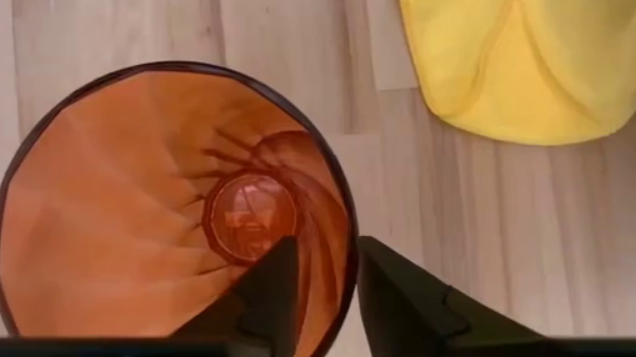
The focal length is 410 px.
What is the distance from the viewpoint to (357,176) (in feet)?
0.84

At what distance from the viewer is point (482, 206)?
10.09 inches

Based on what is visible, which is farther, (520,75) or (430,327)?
(520,75)

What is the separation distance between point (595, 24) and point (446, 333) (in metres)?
0.25

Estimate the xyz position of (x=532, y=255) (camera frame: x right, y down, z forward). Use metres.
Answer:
(0.131, 0.047, 0.256)

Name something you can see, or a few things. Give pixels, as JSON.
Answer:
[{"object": "amber tumbler", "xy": [148, 205]}]

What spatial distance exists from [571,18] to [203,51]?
221 millimetres

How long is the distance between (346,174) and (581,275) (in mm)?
156

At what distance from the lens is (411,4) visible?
9.96 inches

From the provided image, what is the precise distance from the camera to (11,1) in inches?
10.06

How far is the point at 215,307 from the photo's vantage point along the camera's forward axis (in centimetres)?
6.6

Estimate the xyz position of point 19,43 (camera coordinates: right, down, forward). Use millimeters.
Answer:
(-196, -89, 254)

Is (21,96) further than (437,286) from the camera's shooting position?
Yes

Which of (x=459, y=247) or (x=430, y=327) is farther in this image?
(x=459, y=247)

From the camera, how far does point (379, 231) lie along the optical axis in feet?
0.83

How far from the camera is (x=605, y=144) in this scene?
0.853 feet

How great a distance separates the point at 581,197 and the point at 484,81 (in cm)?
9.4

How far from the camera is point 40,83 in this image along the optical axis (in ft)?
0.83
